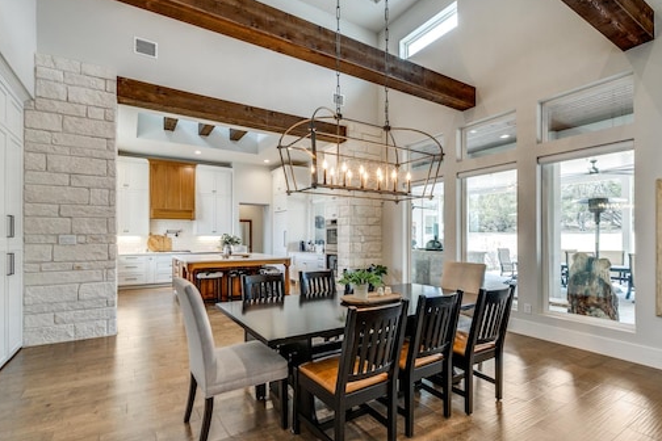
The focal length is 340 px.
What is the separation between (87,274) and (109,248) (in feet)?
1.26

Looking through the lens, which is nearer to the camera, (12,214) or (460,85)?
(12,214)

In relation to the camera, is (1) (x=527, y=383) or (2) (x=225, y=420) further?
(1) (x=527, y=383)

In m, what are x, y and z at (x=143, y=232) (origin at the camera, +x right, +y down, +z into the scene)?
(-4.62, 0.33, 8.00)

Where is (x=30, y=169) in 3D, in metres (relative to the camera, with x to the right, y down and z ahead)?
(-3.32, -0.55, 3.53)

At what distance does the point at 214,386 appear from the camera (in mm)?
1840

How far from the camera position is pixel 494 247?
4914 millimetres

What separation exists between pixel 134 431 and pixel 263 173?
327 inches

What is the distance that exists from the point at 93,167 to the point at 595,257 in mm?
5916

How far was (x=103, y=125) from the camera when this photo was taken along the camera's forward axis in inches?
156

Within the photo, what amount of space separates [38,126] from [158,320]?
282cm

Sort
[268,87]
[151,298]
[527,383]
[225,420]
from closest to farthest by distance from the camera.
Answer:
1. [225,420]
2. [527,383]
3. [268,87]
4. [151,298]

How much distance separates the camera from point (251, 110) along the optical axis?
5344 mm

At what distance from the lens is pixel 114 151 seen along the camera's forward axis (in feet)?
13.3

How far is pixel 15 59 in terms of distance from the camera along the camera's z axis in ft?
10.0

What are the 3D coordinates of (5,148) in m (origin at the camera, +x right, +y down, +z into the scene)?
(-3.10, -0.68, 3.05)

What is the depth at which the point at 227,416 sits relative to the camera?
223 cm

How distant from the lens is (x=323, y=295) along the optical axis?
10.1 ft

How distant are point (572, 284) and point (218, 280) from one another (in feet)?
17.6

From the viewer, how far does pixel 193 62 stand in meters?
4.67

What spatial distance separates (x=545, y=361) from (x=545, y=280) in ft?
3.94

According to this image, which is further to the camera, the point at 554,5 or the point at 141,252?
the point at 141,252

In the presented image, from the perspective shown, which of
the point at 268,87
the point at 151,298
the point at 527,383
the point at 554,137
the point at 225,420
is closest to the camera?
the point at 225,420
